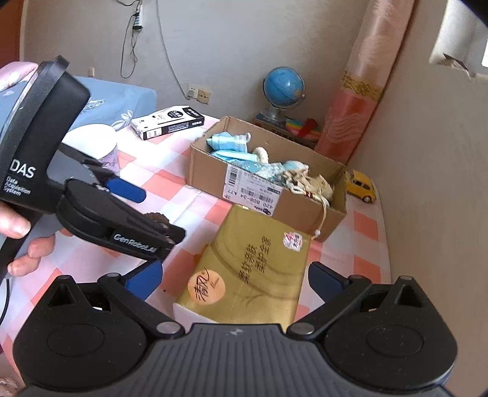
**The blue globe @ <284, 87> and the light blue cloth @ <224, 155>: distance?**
31.4 inches

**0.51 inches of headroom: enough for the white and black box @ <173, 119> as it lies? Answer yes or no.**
No

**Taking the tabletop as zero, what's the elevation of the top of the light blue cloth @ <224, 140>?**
2.8 inches

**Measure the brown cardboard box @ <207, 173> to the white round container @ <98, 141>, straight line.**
6.4 inches

